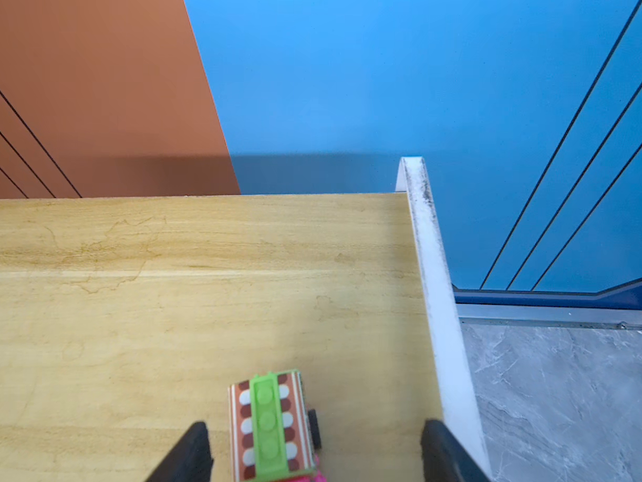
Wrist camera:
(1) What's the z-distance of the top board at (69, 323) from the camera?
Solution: The depth is 17.4 cm.
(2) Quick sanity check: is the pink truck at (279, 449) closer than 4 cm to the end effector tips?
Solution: yes
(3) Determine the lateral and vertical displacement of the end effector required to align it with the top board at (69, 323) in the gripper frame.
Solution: Move the gripper 12.3 cm to the left and 2.5 cm down.
